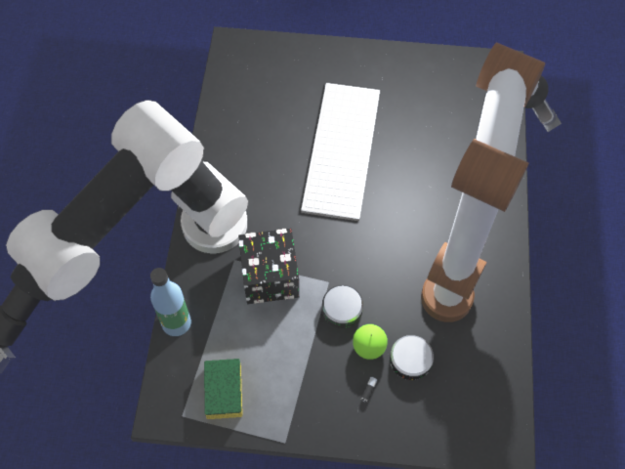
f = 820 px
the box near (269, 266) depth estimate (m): 1.66
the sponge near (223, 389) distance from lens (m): 1.60
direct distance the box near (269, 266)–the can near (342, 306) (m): 0.17
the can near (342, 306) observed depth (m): 1.68
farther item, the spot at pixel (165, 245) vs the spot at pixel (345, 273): spot at pixel (165, 245)
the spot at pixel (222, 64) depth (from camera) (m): 2.02
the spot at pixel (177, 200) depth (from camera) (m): 1.70
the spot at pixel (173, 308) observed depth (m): 1.57
